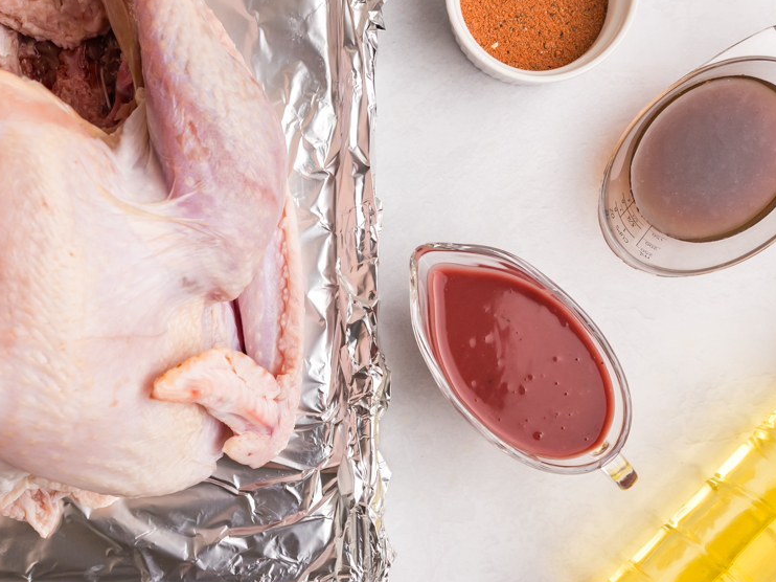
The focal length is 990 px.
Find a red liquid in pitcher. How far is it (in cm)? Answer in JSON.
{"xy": [518, 359], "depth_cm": 45.1}
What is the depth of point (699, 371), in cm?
49.6
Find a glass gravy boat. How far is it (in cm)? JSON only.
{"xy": [585, 329], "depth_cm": 45.4}
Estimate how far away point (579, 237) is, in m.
0.492
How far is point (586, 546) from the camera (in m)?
0.492
